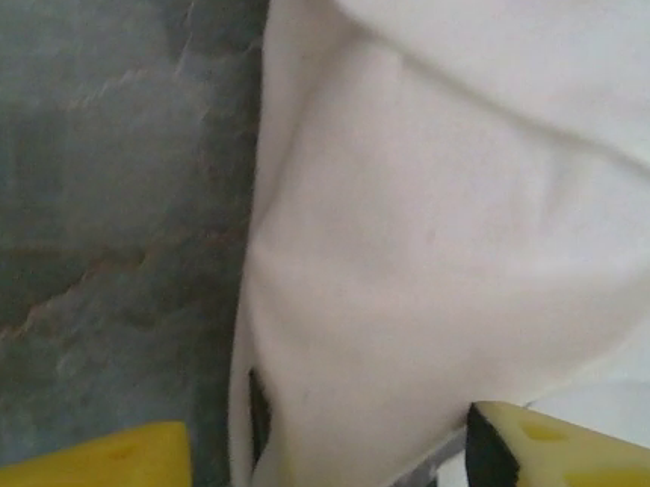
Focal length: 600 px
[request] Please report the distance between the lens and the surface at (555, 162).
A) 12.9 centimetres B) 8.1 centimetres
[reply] A
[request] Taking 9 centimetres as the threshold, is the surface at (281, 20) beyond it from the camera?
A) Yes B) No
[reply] A
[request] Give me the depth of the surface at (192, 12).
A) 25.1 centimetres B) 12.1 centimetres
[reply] B
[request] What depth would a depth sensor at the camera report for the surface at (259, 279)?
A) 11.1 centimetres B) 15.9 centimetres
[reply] A
